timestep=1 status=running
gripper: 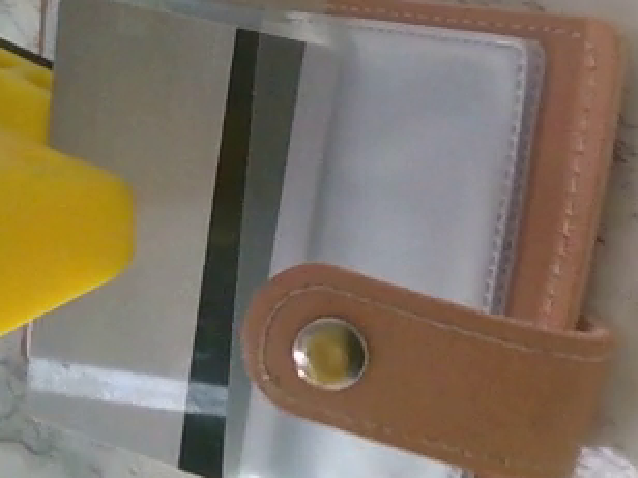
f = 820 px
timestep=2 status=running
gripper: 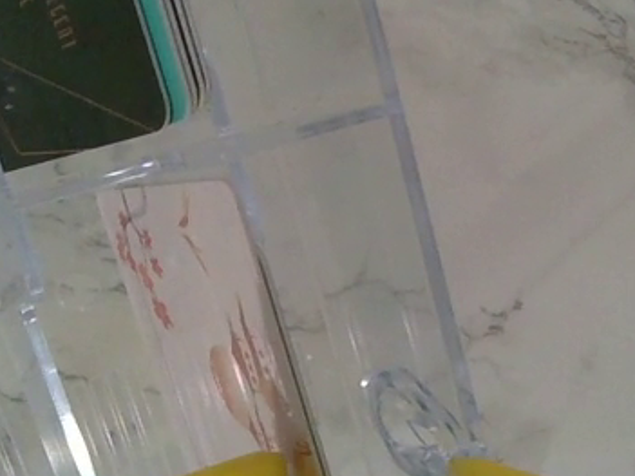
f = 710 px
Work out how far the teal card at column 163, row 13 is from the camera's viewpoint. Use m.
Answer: around 0.078 m
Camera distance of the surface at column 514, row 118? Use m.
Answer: around 0.212 m
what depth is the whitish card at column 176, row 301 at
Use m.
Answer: around 0.179 m
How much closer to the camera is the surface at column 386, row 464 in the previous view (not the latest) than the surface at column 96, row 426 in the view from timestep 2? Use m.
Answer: 0.040 m
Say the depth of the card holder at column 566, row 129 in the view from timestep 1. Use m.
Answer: around 0.109 m
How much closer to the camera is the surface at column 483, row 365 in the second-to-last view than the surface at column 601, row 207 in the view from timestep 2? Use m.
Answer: 0.125 m
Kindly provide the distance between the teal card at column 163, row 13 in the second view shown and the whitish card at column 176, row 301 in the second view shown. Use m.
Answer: around 0.110 m
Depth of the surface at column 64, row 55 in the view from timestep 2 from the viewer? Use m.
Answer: around 0.091 m
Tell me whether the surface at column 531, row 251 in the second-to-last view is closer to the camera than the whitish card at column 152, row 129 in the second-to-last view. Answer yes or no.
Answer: yes
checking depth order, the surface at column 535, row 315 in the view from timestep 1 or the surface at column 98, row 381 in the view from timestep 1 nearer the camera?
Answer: the surface at column 535, row 315 in the view from timestep 1
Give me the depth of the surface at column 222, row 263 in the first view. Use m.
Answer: around 0.141 m
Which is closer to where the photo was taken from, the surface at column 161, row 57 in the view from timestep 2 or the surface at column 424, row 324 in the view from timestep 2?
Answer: the surface at column 161, row 57 in the view from timestep 2
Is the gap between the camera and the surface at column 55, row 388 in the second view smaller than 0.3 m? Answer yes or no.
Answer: yes
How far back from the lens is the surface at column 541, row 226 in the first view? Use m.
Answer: around 0.113 m
